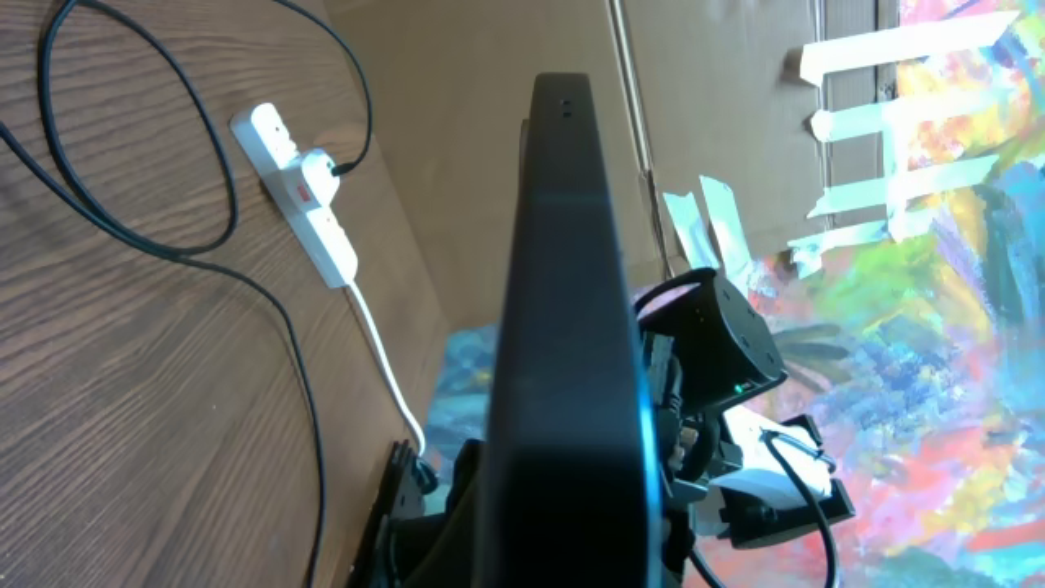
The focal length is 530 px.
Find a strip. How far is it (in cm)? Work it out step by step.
Pixel: (949, 35)
Endpoints: (801, 67), (1006, 26)
Span in the image = sqrt((1006 - 801)^2 + (67 - 26)^2) = 209 px
True span ≈ 33.3 cm
Distance = focal length * true span / span in the image = 530 * 33.3 / 209 = 84.4 cm
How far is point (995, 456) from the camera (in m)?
1.185
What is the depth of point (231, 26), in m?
0.538
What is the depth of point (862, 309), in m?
1.022
